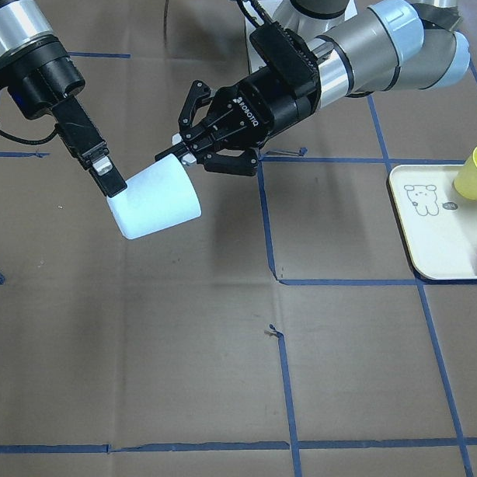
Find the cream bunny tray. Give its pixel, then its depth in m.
(445, 232), 0.919 m
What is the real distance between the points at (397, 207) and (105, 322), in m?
0.54
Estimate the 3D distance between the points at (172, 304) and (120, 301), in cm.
8.1
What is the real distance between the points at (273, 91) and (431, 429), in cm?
54.4
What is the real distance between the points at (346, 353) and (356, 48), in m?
0.46
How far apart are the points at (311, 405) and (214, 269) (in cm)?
24.5
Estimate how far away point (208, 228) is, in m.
0.90
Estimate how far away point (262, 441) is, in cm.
74.5
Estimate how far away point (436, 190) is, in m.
0.96
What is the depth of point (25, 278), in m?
0.85
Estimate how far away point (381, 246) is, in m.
0.90
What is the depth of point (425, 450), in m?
0.75
